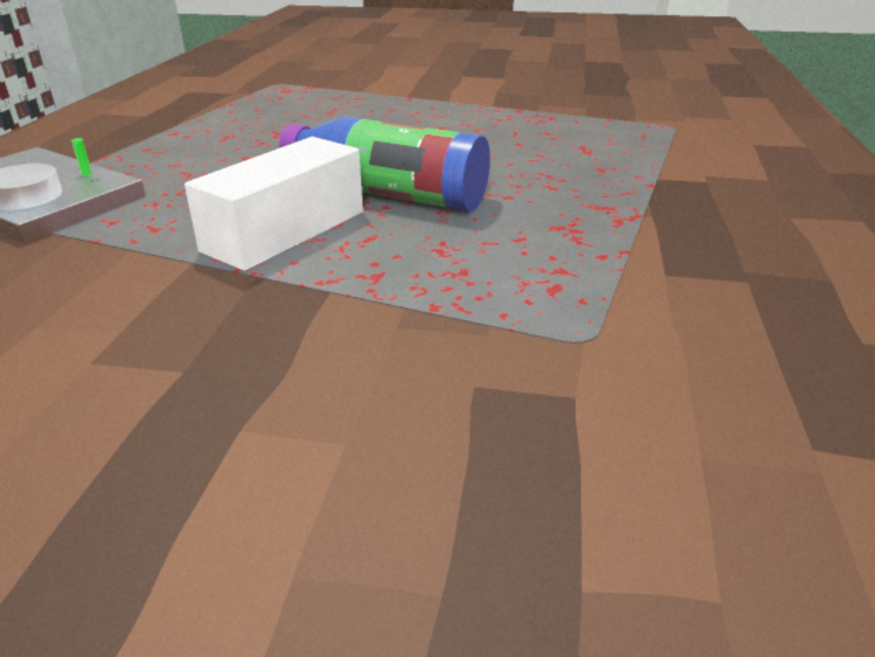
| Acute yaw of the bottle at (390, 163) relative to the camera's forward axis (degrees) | 65° |
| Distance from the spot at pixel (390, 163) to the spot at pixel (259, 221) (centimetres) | 11 cm |
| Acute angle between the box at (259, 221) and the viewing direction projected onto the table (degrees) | 36° |
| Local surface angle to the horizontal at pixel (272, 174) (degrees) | 1° |
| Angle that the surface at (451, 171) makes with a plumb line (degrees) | 20° |
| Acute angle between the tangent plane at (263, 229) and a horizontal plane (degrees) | 90° |
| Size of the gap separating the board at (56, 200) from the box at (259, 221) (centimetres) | 10 cm |
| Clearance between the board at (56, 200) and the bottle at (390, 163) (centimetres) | 10 cm |
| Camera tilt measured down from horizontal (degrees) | 33° |
